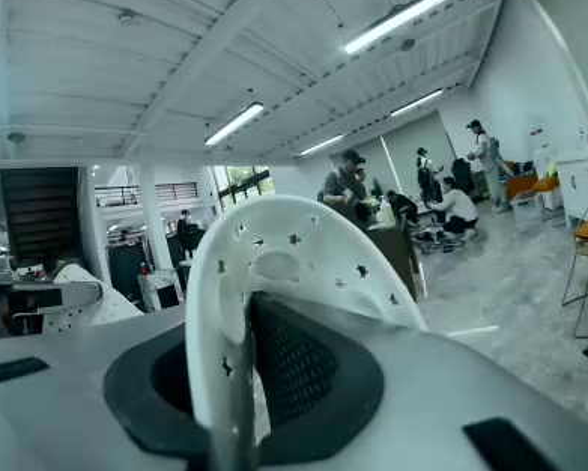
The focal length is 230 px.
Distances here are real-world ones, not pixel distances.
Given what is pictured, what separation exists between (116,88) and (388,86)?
465.5 centimetres

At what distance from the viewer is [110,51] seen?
112.3cm

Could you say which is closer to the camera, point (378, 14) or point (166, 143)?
point (378, 14)

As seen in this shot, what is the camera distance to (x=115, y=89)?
1592 millimetres

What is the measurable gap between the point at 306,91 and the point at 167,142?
2.520 metres

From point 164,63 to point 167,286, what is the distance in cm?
289.3

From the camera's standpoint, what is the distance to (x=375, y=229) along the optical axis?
2302 mm

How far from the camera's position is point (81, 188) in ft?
9.059

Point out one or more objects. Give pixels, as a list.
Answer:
- mat (238, 309)

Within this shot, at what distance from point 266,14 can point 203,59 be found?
736 millimetres

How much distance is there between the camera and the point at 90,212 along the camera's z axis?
8.755ft

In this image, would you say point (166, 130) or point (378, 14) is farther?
point (166, 130)

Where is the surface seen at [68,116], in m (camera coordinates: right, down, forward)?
(-2.617, -1.261, 1.587)

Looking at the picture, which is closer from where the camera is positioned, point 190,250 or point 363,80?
point 363,80

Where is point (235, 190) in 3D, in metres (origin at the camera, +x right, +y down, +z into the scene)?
(-1.276, -0.969, 4.790)

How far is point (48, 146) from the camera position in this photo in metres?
1.847

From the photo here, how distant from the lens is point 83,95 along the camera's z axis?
142.9cm

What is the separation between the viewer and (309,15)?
1.586m
